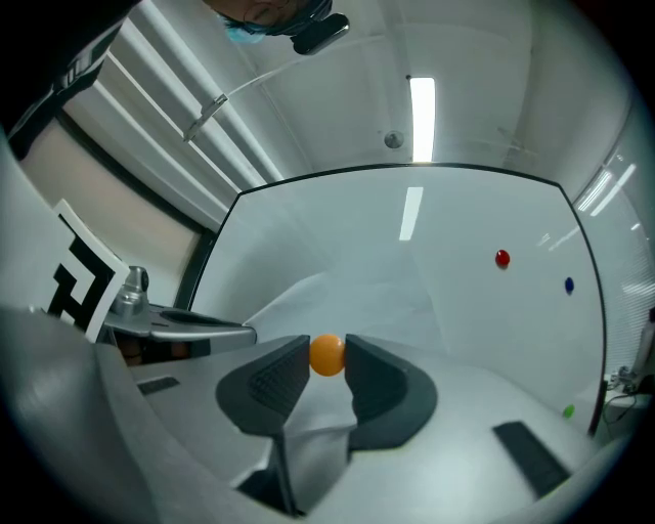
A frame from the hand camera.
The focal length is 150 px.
[request] please estimate depth for the small orange magnet at <329, 354>
A. 17.8 centimeters
B. 53.1 centimeters
C. 10.3 centimeters
D. 30.7 centimeters
[reply] C. 10.3 centimeters
[request] How far off is point <354, 239> from whoever took this picture?
A. 5.4 centimeters
B. 17.5 centimeters
C. 9.7 centimeters
D. 31.6 centimeters
[reply] D. 31.6 centimeters
[request] please estimate depth for point <296, 186>
A. 26.1 centimeters
B. 48.6 centimeters
C. 90.5 centimeters
[reply] B. 48.6 centimeters
[request] How far does the camera sit from point <313, 142>?
A. 35.1 centimeters
B. 16.1 centimeters
C. 76.3 centimeters
D. 166.3 centimeters
[reply] D. 166.3 centimeters
[request] What distance separates point <418, 172> from the camera?
A. 34.2 centimeters
B. 65.0 centimeters
[reply] A. 34.2 centimeters
[request] Checking: how far is point <354, 239> from the small orange magnet at <329, 354>?
A. 44.1 centimeters
B. 13.6 centimeters
C. 24.5 centimeters
D. 79.3 centimeters
[reply] C. 24.5 centimeters
[request] I want to know how far point <449, 335> is from the camera.
A. 11.7 centimeters
B. 18.0 centimeters
[reply] B. 18.0 centimeters
